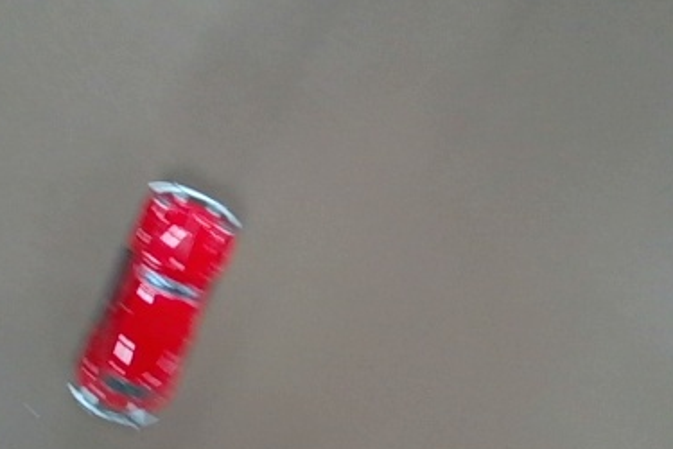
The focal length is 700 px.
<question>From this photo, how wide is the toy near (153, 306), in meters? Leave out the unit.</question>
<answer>0.043</answer>
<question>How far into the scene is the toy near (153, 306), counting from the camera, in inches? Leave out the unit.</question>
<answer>12.7</answer>
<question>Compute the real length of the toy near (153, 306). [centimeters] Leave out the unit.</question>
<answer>12.0</answer>
